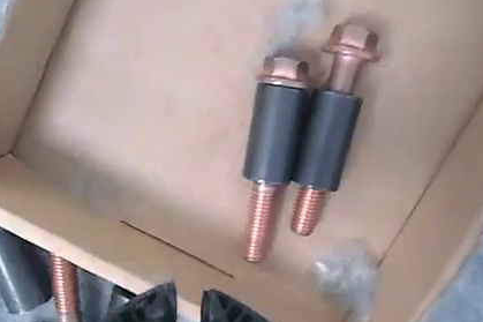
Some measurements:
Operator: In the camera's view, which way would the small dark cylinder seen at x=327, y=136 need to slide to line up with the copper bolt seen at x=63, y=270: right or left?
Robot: Left
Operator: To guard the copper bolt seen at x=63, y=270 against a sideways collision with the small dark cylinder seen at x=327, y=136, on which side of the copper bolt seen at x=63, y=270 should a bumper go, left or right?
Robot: Right
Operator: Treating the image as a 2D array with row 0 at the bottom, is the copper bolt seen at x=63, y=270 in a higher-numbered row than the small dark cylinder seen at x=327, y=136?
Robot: No
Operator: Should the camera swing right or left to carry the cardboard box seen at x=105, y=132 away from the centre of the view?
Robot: Right
